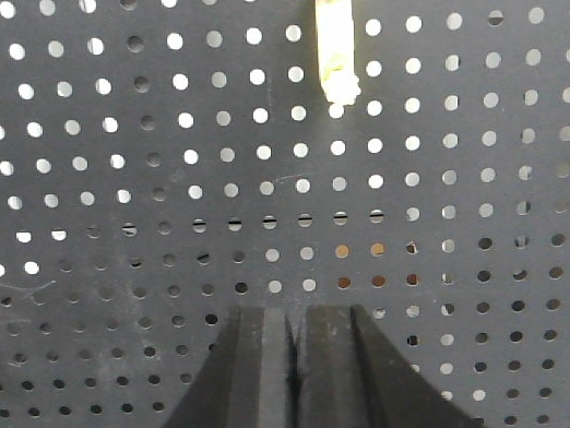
Prompt: Camera distance of point column 125, row 166? (in inches) Number only.
Response: 9.4

Prompt: Looking at this photo, what's the depth of point column 452, row 123? (in inches) Number only.
Response: 9.0

Prompt: Let me know the depth of point column 35, row 337. (in inches) Number only.
Response: 10.6

Prompt: need distance point column 428, row 302 to point column 352, row 270
(in inches) Number only.
Response: 1.6

Prompt: Tell me the distance between the camera and point column 144, row 337. (in inches) Number only.
Response: 10.5

